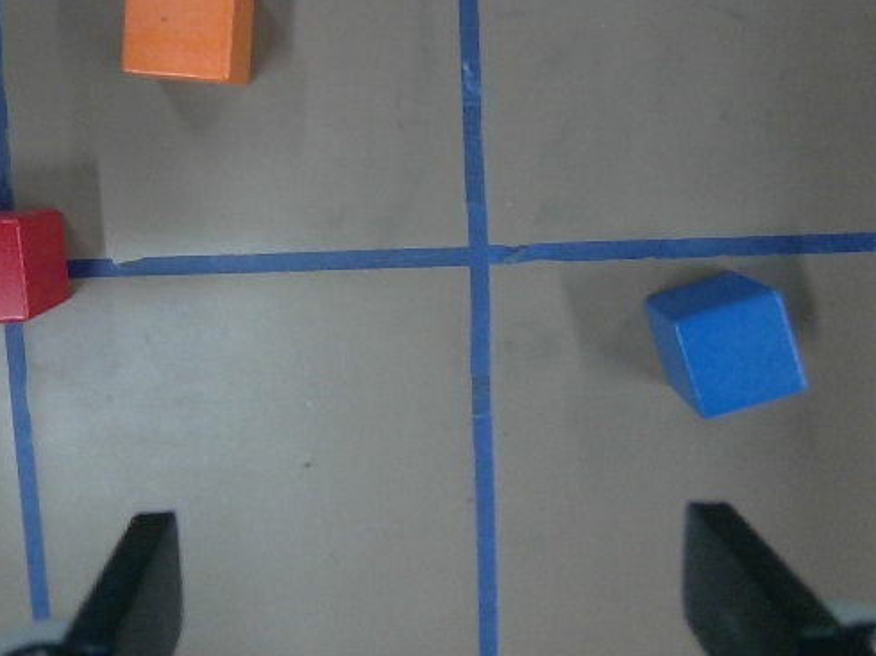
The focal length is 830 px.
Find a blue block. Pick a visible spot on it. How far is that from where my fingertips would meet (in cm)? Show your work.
Where the fingertips would meet: pixel (425, 526), depth ~ 16.0 cm
Blue block: pixel (724, 338), depth ~ 37.4 cm
Forward = object depth - fingertip depth = 37.4 - 16.0 = 21.4 cm
Right of the fingertips ~ 15.0 cm
Down from the fingertips ~ -0.7 cm
Distance = sqrt(forward**2 + right**2 + down**2) = sqrt(21.4**2 + 15.0**2 + (-0.7)**2) = 26.1 cm
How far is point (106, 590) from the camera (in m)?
0.119
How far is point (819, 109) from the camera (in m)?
0.408
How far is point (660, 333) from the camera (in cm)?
40.5
